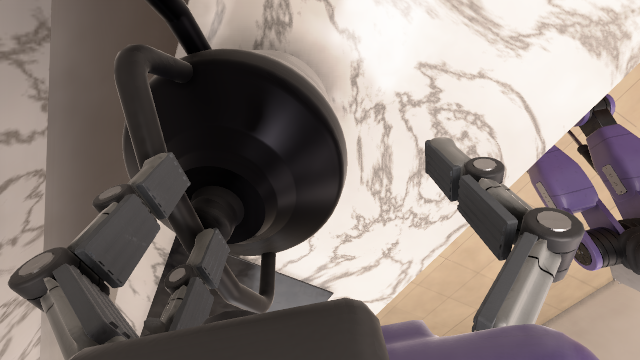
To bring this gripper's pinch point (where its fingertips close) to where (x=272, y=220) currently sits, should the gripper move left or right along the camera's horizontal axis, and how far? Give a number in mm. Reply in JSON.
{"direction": "left", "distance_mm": 36}

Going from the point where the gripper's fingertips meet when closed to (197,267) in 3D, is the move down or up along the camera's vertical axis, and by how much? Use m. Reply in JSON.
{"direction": "down", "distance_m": 0.045}

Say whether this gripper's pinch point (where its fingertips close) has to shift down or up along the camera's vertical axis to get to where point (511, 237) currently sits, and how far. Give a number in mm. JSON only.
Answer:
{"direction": "down", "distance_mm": 19}

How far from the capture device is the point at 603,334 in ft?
6.200

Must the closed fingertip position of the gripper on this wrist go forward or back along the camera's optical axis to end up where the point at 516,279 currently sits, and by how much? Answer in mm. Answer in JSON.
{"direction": "back", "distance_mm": 81}

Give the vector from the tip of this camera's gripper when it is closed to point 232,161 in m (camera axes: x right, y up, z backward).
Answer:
(-0.060, 0.015, -0.047)

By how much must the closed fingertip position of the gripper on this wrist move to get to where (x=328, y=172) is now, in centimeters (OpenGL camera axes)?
(1.2, 0.8, -8.9)

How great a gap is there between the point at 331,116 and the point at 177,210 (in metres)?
0.146

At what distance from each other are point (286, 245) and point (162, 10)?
0.751ft

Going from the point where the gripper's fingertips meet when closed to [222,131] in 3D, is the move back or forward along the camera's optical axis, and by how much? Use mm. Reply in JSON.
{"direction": "forward", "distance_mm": 51}

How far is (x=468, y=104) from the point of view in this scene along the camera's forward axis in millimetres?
451

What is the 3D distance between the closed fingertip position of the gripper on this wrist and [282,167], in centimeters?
7.2

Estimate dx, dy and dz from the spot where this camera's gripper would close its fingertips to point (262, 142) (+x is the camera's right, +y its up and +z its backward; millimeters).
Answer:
(-40, 30, -57)

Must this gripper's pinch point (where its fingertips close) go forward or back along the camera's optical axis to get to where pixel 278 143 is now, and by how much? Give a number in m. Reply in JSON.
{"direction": "forward", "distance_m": 0.062}

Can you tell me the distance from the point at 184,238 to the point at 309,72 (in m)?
0.250

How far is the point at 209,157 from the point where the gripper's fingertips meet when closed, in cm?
9.1

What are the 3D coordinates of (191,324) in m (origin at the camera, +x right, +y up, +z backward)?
(-0.059, -0.066, -0.124)

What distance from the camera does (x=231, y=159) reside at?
7.93 inches

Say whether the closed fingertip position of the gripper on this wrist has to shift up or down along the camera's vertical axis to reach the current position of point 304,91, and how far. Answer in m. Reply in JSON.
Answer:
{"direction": "up", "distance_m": 0.074}

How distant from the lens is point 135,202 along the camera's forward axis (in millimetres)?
107
